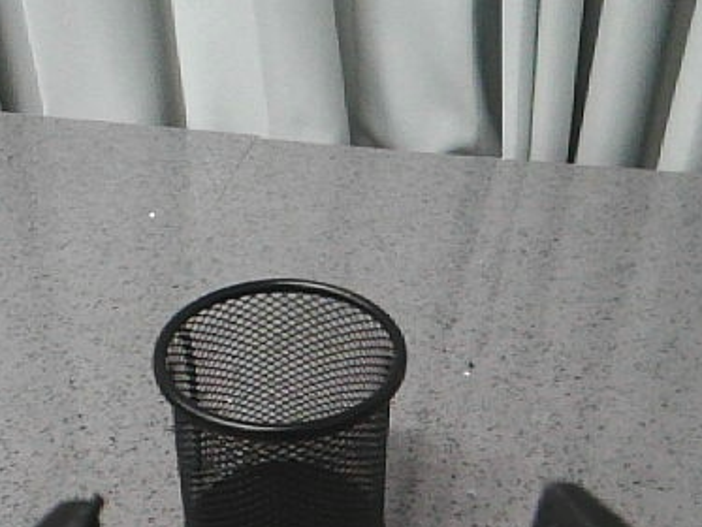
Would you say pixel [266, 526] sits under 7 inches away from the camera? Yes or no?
no

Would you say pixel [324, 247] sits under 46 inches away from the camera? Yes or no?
yes

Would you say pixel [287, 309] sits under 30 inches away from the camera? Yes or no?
yes

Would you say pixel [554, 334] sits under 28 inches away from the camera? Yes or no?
yes

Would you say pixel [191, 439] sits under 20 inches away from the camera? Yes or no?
yes

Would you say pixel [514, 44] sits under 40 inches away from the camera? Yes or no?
yes

